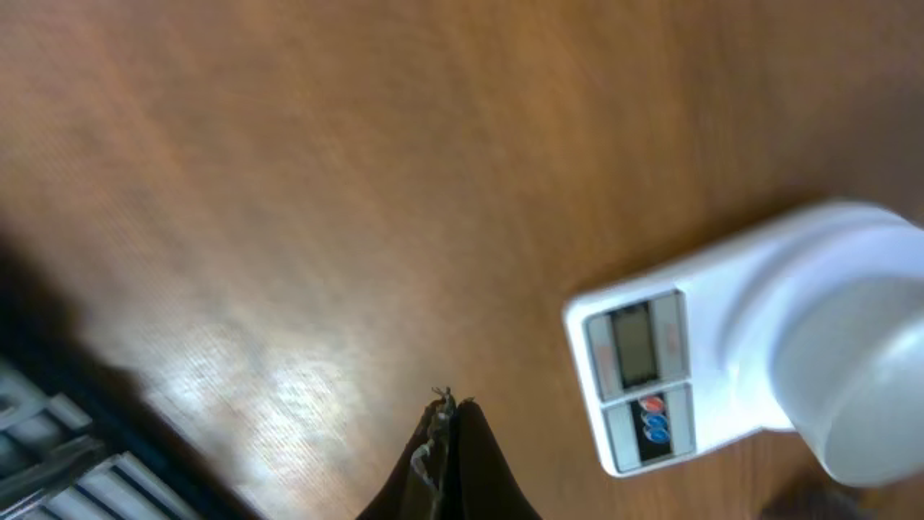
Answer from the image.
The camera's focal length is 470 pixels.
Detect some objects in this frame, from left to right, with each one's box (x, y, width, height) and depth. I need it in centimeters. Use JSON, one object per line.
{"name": "white digital kitchen scale", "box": [565, 202, 359, 283], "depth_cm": 25.0}
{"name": "white cup", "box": [771, 277, 153, 210], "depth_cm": 22.0}

